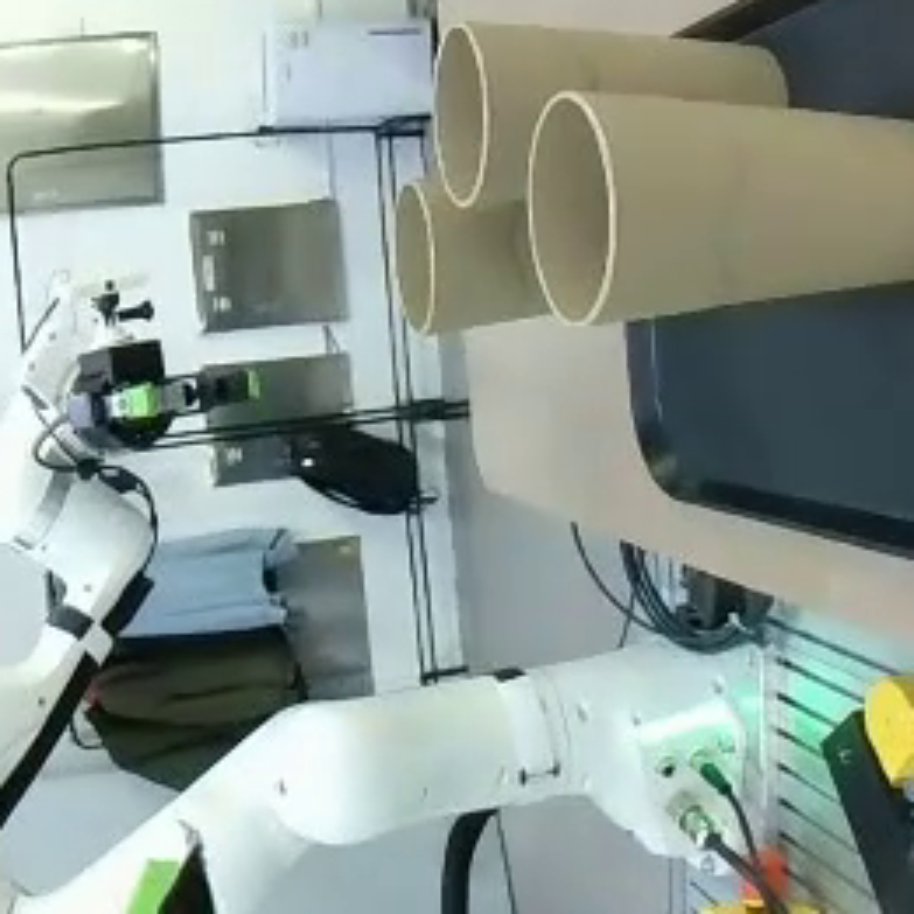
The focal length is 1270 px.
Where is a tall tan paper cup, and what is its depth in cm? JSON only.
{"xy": [674, 204], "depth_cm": 42.0}
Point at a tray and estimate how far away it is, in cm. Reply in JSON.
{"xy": [828, 414], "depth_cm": 59.2}
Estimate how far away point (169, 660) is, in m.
3.97
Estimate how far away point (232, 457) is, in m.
4.24
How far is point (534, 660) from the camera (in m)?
3.93
